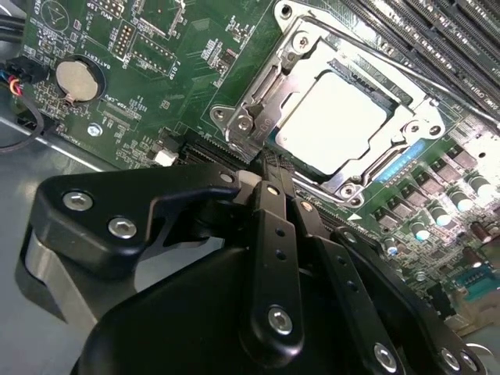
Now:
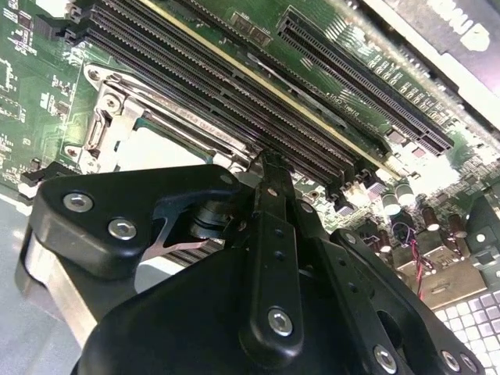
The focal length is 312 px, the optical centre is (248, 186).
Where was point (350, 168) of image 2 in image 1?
out of view
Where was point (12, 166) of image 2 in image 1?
[132, 139]
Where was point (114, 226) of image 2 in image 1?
on the gripper
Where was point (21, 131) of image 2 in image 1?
[163, 91]
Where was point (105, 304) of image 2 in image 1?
on the gripper
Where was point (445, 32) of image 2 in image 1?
out of view
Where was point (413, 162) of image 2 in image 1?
out of view
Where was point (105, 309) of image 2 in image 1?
on the gripper
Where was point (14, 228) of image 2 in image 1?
hidden
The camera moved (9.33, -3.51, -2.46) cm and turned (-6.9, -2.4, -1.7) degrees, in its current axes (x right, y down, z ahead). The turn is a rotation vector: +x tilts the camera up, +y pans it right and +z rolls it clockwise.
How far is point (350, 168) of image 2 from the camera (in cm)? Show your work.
In image 1: out of view, so can't triangulate
Estimated depth ≈ 15.1 cm
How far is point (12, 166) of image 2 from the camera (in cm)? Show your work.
In image 1: (132, 139)
Lens distortion: small
With the camera's turn undone = (132, 139) rotated by (6.9, 2.4, 1.7) degrees = (146, 97)
Disparity in x = 146 - 12 = 134 px
Pixels from centre = 146 - 248 = -102 px
Depth = (focal length * move right - pixels from centre * move ahead) / disparity = (312 * 9.33 - (-102) * (-2.46)) / 134 = (2910.96 - 250.92) / 134 = 2660.04 / 134 = 19.9 cm
